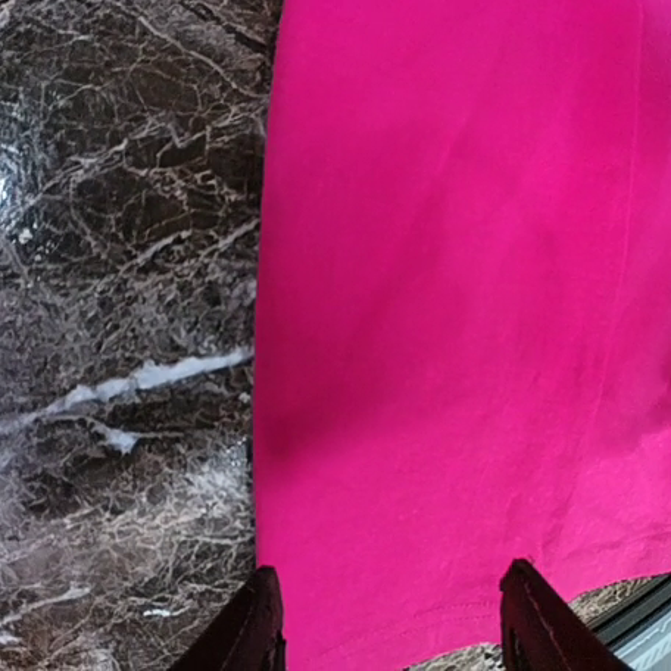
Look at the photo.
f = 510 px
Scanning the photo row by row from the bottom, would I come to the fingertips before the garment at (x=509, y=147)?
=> yes
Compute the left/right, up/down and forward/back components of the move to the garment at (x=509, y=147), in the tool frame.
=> 33 mm to the right, 77 mm up and 78 mm forward
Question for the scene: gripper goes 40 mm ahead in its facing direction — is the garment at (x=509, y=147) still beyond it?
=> yes
